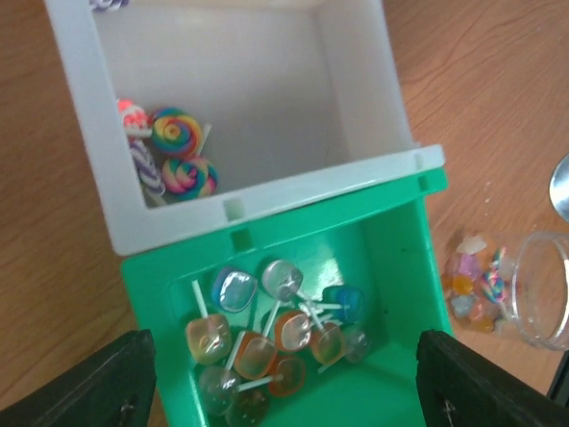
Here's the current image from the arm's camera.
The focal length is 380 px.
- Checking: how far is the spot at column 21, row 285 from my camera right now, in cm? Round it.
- 15 cm
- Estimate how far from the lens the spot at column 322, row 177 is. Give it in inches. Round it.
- 5 in
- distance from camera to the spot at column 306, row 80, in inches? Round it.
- 9 in
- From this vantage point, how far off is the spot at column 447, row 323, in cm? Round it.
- 22 cm
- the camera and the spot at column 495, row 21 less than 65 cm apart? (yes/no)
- Yes
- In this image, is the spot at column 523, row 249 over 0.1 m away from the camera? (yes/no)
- Yes
